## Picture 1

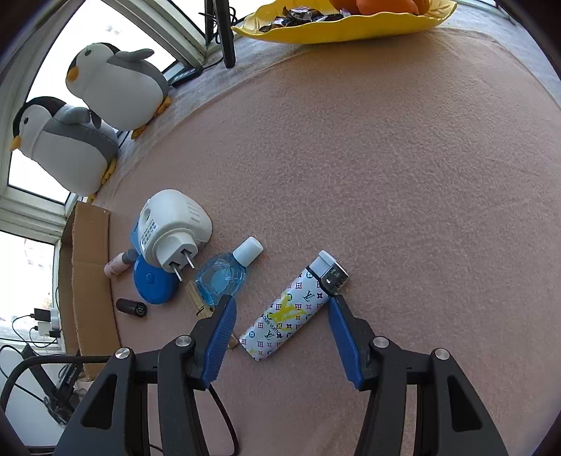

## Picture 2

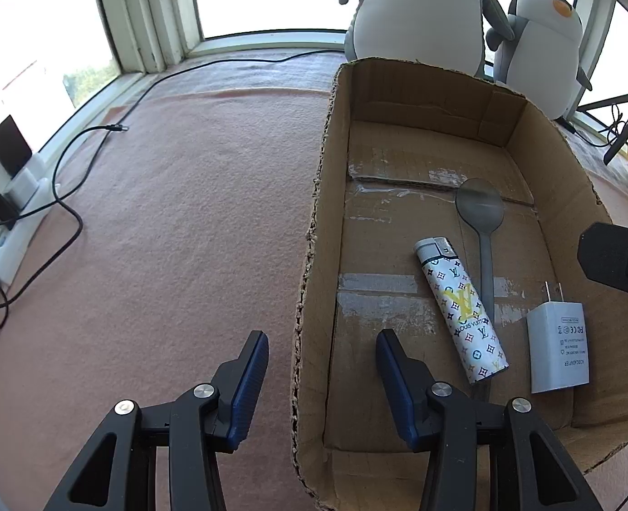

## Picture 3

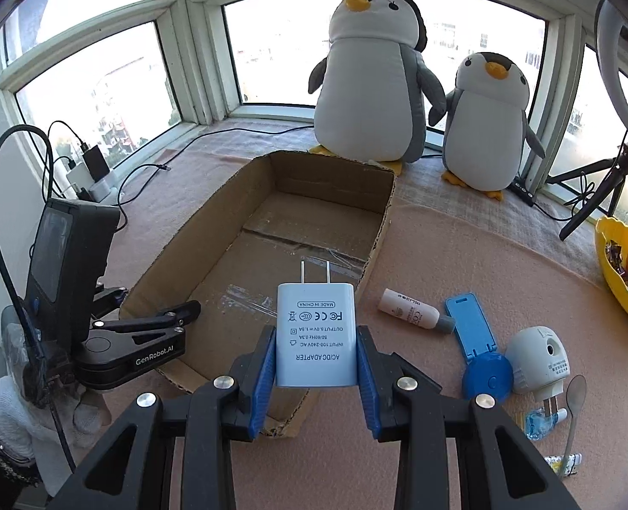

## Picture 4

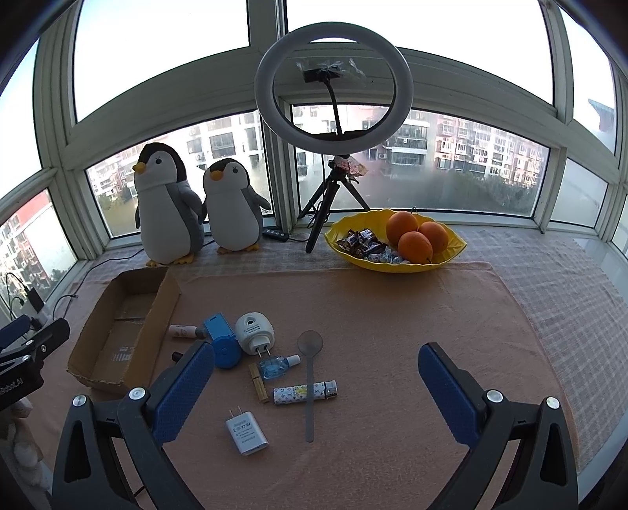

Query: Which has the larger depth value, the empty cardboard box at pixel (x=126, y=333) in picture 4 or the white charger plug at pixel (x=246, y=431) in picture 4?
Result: The farther one is the empty cardboard box.
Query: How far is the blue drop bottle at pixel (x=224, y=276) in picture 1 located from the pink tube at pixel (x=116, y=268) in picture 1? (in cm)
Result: roughly 17.3 centimetres
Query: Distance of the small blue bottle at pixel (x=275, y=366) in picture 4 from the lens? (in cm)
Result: The depth is 31.0 centimetres.
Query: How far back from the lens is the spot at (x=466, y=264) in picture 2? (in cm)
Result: Roughly 14.7 centimetres.
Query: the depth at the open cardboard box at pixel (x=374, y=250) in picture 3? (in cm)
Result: About 19.1 centimetres from the camera.
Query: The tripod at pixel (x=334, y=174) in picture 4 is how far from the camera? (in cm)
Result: Roughly 46.2 centimetres from the viewpoint.
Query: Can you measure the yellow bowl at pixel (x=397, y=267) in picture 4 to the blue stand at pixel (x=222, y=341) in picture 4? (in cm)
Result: I get 30.9 centimetres.
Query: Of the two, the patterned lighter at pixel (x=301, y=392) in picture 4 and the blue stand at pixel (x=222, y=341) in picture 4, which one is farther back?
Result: The blue stand is further away.
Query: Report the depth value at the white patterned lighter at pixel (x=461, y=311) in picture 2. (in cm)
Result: Looks like 11.9 centimetres.
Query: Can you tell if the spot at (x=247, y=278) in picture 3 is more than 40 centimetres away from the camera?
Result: no
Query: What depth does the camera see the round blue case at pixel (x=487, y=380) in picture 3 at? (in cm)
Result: I'd say 15.8 centimetres.
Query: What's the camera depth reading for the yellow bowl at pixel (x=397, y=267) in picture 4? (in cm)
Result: Somewhere near 40.5 centimetres.
